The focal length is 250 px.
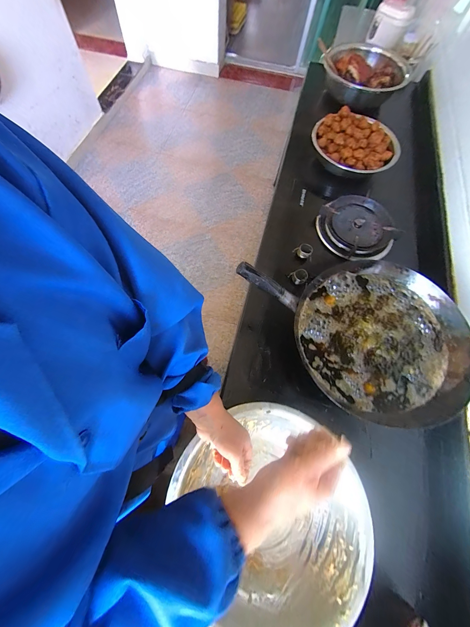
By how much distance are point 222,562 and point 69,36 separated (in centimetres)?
258.5

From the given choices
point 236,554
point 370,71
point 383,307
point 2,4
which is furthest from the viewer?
point 2,4

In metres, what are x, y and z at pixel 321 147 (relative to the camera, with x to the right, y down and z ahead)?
(0.311, -0.609, 0.883)

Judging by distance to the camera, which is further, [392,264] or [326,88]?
[326,88]

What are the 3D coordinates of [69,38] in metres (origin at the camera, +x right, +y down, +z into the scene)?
(-1.088, -1.804, 1.411)

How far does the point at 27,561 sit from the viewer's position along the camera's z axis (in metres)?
0.182

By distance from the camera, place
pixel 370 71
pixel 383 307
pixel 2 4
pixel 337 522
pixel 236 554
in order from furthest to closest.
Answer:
pixel 2 4 > pixel 370 71 > pixel 383 307 > pixel 337 522 > pixel 236 554

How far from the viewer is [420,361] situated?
592 millimetres

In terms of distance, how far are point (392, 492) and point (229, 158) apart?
86.71 inches

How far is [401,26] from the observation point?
53.29 inches

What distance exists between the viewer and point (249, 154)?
196.0 cm

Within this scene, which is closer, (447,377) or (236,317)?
(447,377)

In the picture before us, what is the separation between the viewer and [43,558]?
0.193m

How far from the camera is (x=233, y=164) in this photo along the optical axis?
196.7 centimetres

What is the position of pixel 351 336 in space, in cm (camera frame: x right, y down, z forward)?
(26.2, 4.7, 59.8)

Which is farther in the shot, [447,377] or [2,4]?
[2,4]

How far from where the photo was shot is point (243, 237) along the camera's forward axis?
5.493ft

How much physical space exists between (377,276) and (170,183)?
169.7cm

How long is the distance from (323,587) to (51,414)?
602mm

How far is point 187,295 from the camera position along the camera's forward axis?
0.359 metres

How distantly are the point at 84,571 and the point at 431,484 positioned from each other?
70.6 cm

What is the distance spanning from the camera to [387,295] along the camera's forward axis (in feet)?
2.098

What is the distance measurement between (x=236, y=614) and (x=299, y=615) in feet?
0.350
